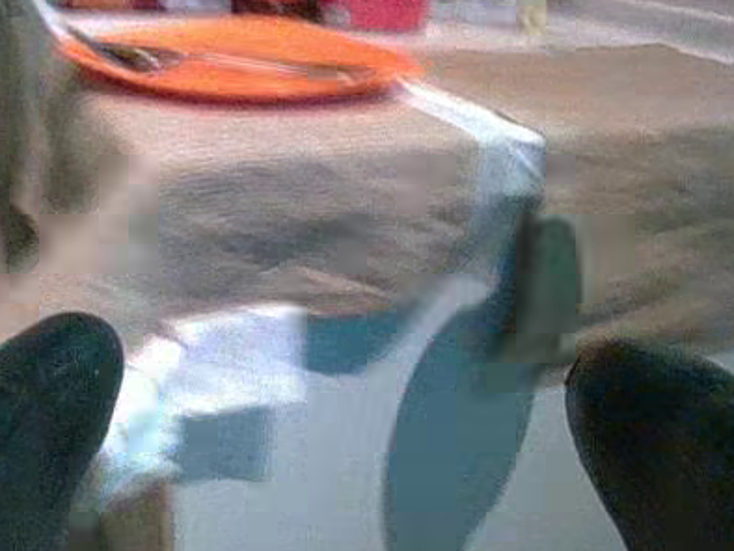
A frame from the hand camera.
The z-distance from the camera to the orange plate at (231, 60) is 49.9 cm.
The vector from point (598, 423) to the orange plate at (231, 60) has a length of 44.8 cm.
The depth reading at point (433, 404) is 50.4 cm.
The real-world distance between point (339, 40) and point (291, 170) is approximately 24.8 cm.
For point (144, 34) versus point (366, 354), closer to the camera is point (366, 354).
